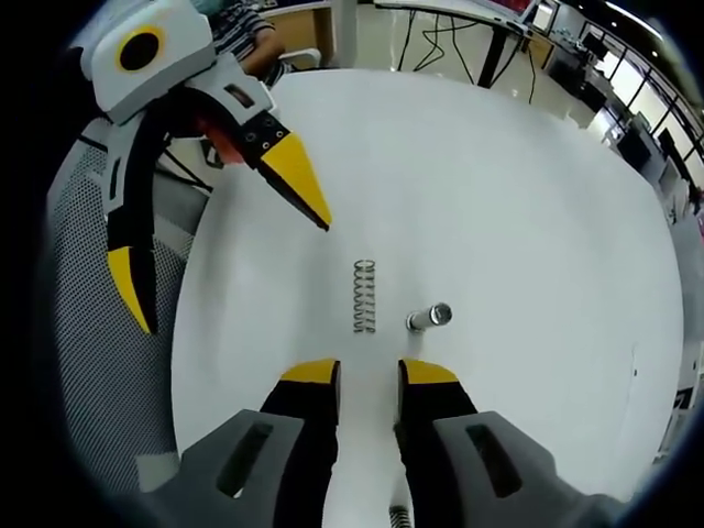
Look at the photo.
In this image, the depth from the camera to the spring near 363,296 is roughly 17 centimeters.
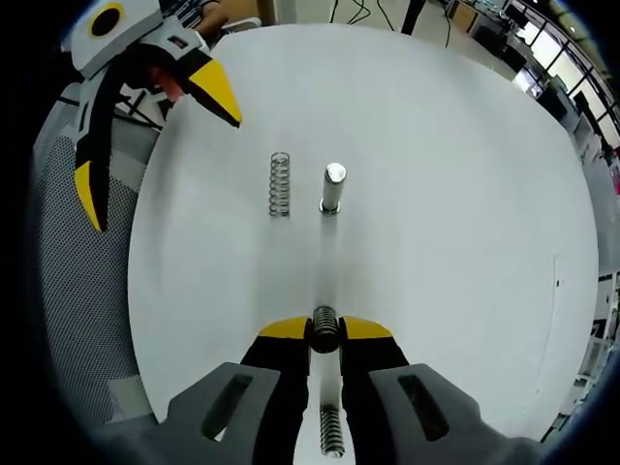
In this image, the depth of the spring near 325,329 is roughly 10 centimeters.
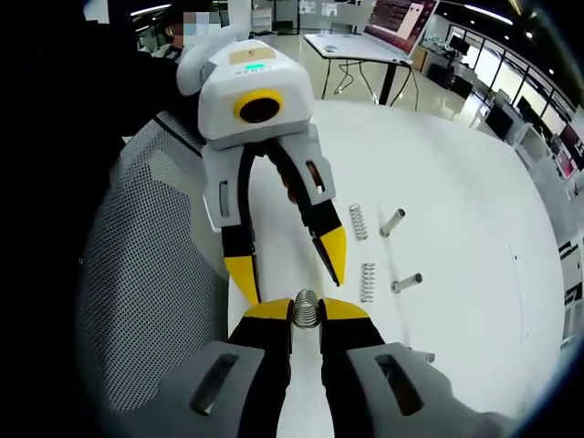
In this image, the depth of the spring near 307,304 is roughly 12 centimeters.
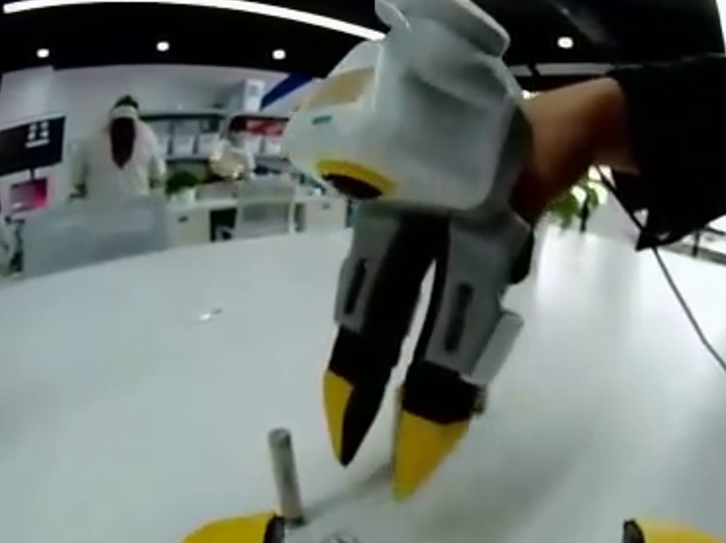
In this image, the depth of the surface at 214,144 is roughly 427 centimeters.
